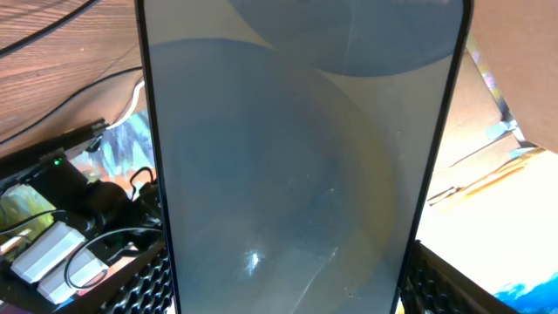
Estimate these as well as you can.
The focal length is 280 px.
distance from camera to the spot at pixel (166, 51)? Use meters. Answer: 0.07 meters
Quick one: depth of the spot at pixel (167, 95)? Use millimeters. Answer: 70 millimeters
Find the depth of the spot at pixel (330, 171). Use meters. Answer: 0.08 meters
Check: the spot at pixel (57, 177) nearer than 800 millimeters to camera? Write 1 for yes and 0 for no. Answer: 1
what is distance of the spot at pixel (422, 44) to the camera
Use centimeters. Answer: 6 centimeters
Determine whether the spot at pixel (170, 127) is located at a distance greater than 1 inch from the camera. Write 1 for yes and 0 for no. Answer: 1
